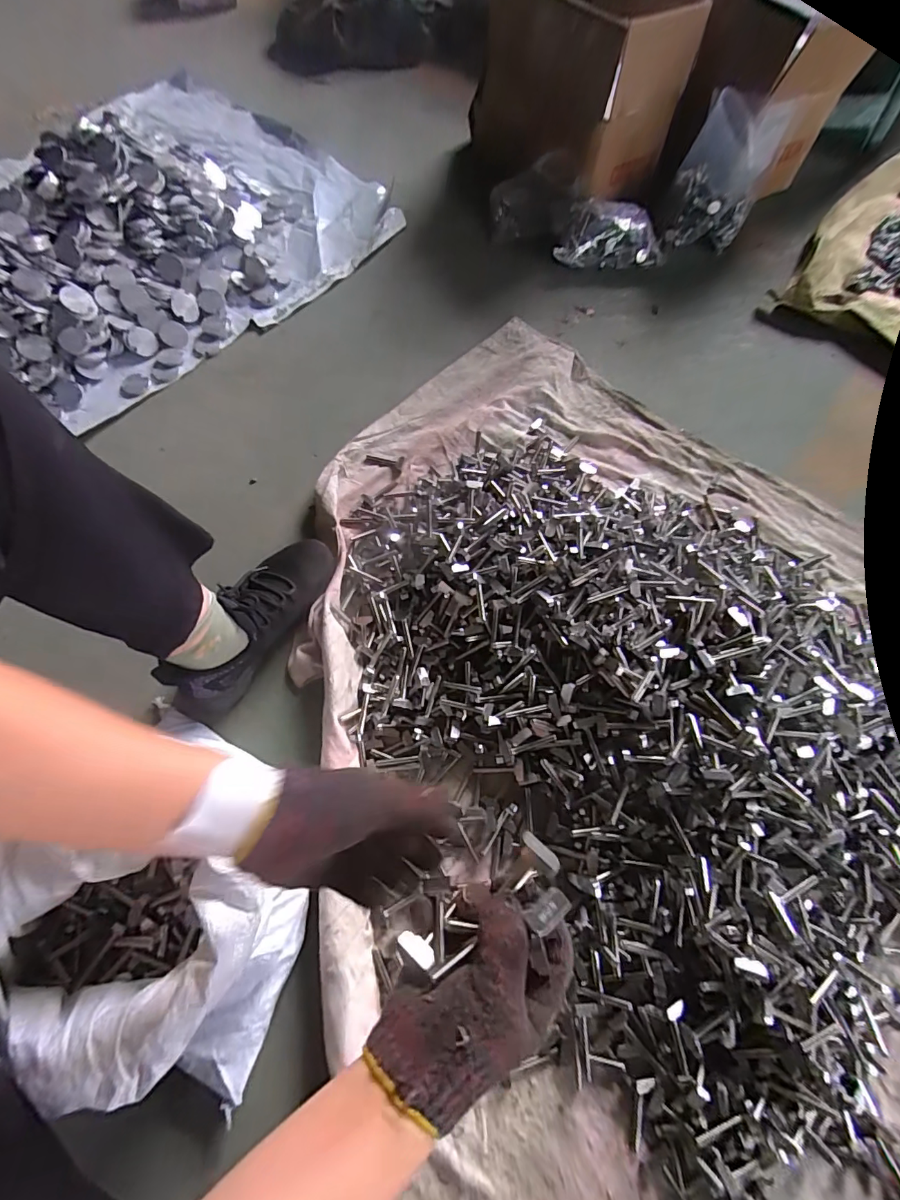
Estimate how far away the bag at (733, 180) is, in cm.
86.5
